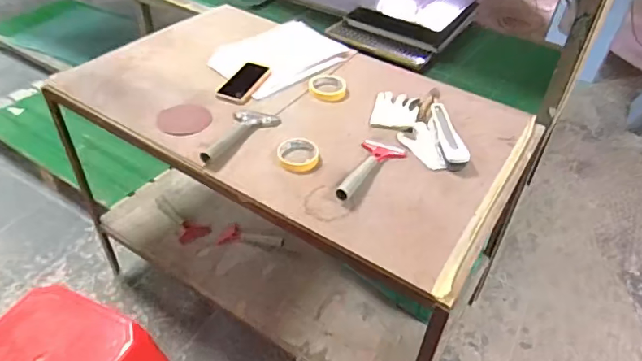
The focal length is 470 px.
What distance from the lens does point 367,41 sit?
153.6 cm

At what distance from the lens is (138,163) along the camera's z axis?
2074 mm

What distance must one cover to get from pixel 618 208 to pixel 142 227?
6.604 feet

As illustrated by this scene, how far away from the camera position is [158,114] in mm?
1123

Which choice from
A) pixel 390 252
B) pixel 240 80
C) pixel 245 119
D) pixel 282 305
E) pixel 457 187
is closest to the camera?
pixel 390 252

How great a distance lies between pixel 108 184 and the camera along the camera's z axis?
6.430ft

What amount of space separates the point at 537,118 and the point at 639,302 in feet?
3.287

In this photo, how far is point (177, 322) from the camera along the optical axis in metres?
1.629

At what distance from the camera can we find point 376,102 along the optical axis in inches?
47.16

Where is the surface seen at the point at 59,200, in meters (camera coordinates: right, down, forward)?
(-1.067, 0.079, 2.020)

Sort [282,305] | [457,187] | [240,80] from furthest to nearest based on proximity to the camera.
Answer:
1. [282,305]
2. [240,80]
3. [457,187]

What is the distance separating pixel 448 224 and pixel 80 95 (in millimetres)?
915

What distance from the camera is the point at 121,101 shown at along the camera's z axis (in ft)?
3.825

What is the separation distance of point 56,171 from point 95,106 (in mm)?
1119

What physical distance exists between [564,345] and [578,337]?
6.2 centimetres

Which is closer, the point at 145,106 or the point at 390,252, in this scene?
the point at 390,252

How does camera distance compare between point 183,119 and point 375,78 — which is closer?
point 183,119

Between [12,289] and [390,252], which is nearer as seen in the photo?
[390,252]

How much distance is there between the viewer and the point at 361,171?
96.1 centimetres

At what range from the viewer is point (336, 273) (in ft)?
4.775

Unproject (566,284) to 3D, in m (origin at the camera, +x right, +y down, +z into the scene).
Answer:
(0.927, 0.395, 1.752)

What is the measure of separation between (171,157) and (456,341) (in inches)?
42.56

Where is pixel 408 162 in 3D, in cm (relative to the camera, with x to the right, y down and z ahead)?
(19.0, -4.0, 101.5)
